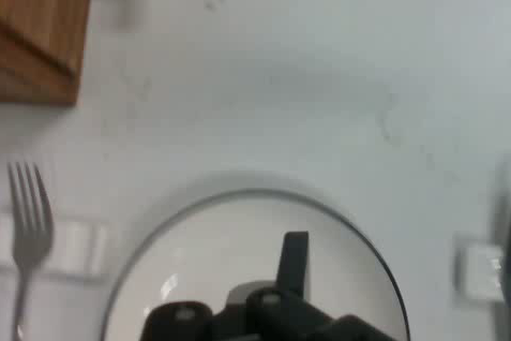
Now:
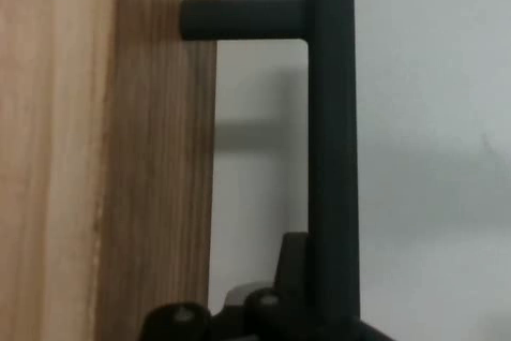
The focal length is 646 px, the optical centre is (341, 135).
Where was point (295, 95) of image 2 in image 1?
out of view
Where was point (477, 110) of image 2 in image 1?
out of view
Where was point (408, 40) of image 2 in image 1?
out of view
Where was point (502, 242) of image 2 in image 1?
out of view
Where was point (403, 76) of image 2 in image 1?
out of view
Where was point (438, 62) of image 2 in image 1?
out of view
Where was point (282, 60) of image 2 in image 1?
out of view
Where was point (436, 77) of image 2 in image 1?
out of view
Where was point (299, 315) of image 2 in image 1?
on the gripper
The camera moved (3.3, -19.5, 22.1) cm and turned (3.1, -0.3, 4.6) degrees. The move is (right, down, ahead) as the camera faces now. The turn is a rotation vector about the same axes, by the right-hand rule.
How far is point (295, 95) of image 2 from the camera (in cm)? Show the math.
Match in image 1: out of view, so can't triangulate
Depth ≈ 27.3 cm
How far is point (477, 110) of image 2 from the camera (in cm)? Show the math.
Match in image 1: out of view, so can't triangulate
Depth ≈ 26.9 cm
